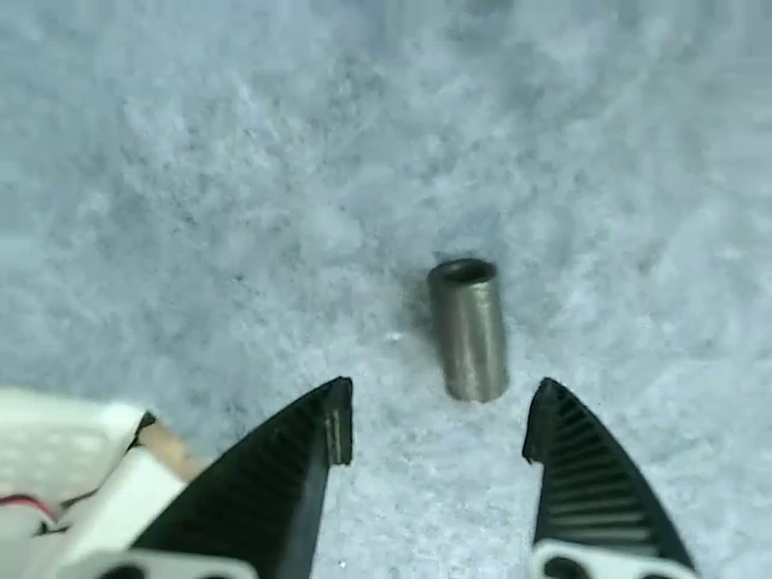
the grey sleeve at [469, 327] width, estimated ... 1.8 centimeters.
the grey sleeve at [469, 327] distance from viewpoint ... 13.5 centimeters.
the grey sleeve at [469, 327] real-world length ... 3.7 centimeters.
